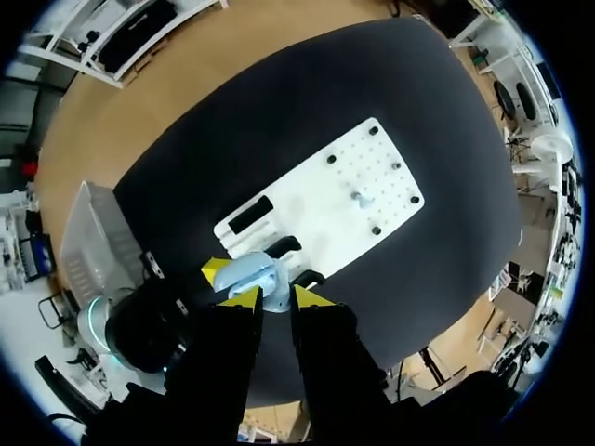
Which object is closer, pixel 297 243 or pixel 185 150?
pixel 297 243

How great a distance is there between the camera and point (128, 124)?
3.403 feet

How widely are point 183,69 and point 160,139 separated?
4.118 feet

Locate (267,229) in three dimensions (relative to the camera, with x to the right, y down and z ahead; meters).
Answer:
(-0.025, 0.017, 0.276)

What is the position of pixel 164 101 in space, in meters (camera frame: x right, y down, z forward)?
(-0.840, -0.804, 1.003)

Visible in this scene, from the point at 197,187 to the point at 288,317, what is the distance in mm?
256

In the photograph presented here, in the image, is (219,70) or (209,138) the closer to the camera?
(209,138)

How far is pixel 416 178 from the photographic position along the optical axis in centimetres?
25.7

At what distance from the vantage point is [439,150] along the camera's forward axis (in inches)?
9.69

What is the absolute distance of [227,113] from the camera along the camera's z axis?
0.268 metres

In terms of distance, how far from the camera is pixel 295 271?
11.04 inches

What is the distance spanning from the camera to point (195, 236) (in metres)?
0.292

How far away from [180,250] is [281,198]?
192 mm

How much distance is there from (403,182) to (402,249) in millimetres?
105

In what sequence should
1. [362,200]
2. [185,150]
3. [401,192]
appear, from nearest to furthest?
[362,200]
[401,192]
[185,150]

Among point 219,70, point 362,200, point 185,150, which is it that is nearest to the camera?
point 362,200

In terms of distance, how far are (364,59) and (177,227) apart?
0.432 metres

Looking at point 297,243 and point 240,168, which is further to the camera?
point 240,168

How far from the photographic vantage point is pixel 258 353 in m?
0.311

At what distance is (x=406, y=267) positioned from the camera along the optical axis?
0.274m

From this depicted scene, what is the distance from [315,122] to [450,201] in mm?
269

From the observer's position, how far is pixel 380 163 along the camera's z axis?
0.836 ft

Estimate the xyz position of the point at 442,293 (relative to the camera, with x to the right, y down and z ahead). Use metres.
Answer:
(0.313, 0.151, 0.274)
